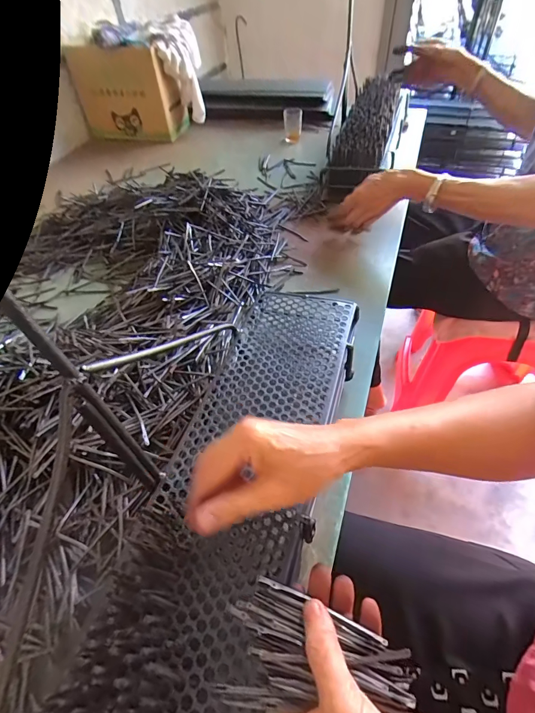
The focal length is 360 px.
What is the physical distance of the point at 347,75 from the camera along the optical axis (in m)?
1.027

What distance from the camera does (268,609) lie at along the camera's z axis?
25.6cm

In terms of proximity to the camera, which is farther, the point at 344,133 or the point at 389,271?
the point at 344,133

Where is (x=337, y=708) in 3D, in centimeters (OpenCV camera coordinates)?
(3.9, 19.7, 20.3)

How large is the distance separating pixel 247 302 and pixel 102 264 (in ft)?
1.118

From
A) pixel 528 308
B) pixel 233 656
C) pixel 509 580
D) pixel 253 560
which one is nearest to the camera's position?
pixel 233 656

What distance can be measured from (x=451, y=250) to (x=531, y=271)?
148mm

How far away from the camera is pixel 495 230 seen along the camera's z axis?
0.683 metres

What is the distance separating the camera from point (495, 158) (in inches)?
75.76

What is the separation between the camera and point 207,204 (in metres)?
0.725

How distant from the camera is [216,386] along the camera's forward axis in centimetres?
52.4

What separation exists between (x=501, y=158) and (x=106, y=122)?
1.938 metres

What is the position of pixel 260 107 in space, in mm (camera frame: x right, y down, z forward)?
(-26, -873, 1270)

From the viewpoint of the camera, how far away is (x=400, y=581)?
1.250 ft

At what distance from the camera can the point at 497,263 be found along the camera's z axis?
2.250ft

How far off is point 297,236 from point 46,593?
708 millimetres

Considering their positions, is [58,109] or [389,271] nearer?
[389,271]

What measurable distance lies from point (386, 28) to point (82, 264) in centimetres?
179.2

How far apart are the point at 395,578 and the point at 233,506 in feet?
0.793

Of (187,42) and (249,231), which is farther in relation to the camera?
(187,42)

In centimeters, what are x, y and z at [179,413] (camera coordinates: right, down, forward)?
(-11.6, 7.5, 47.8)

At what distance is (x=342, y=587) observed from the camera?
10.39 inches

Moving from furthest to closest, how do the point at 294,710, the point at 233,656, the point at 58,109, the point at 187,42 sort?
the point at 58,109 → the point at 187,42 → the point at 233,656 → the point at 294,710
